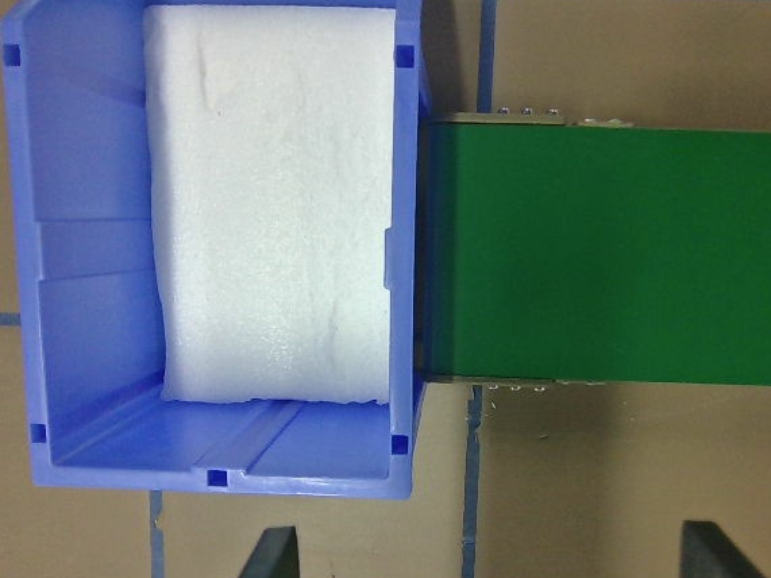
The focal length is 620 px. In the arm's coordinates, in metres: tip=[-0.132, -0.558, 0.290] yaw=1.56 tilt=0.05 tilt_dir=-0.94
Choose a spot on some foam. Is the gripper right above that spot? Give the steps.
Foam: at (272, 96)
Spot straight below the gripper: (471, 362)
Error right in the image ≈ -0.125 m
Error up in the image ≈ 0.164 m
Image right, in the arm's axes = (cos(yaw), sin(yaw)) = (cos(1.56), sin(1.56)) = (0.011, 1.000)
Image up, in the arm's axes = (-sin(yaw), cos(yaw)) = (-1.000, 0.011)
Move = error right * image right + error up * image up = -0.125 * (0.011, 1.000) + 0.164 * (-1.000, 0.011) = (-0.165, -0.123) m
Target = tip + move = (-0.132, -0.558) + (-0.165, -0.123) = (-0.297, -0.681) m
Length of the move = sqrt((-0.165)^2 + (-0.123)^2) = 0.206 m
Lined up (within 0.02 m)? 0.206 >= 0.02, so no
